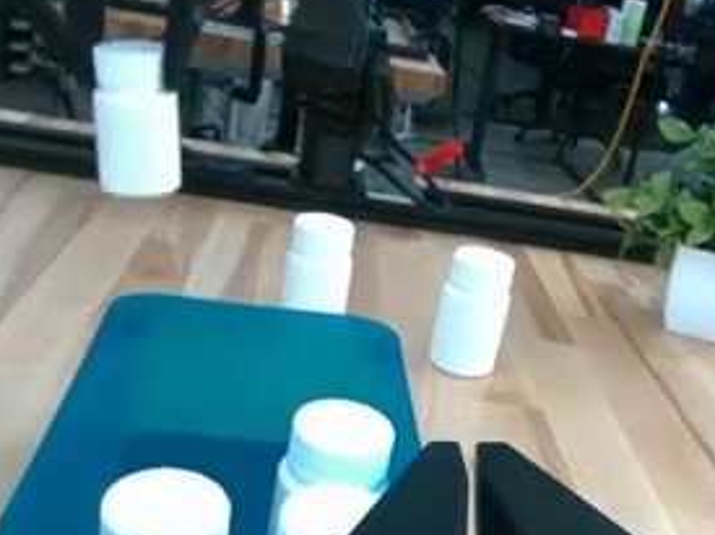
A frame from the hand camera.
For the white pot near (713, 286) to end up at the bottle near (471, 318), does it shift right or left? left
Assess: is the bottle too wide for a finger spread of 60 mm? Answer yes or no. No
